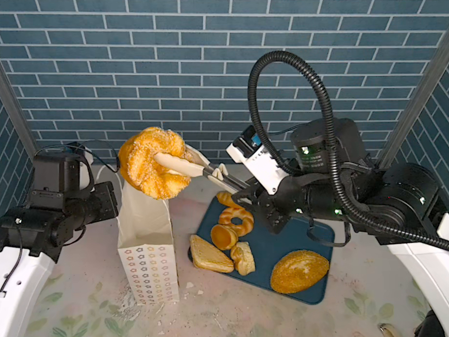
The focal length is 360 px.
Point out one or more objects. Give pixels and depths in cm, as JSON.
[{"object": "triangular toast slice", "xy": [205, 256], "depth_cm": 94.8}, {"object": "small wooden piece", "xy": [386, 329], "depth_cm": 86.1}, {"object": "large sesame bread loaf", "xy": [295, 271], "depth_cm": 92.0}]
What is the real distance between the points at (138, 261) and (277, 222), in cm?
35.9
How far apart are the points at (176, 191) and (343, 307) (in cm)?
59.0
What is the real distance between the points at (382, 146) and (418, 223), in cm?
99.0
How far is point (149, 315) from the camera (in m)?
0.91
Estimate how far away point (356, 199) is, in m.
0.40
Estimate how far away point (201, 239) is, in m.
1.01
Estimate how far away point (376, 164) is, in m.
1.29
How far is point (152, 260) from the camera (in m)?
0.75
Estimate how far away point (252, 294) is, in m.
0.94
